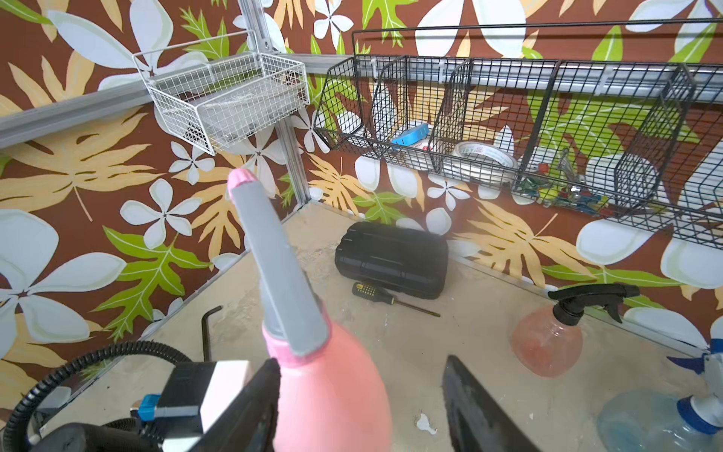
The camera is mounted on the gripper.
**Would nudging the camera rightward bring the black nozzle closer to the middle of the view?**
Yes

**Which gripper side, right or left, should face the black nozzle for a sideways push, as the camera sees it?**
Right

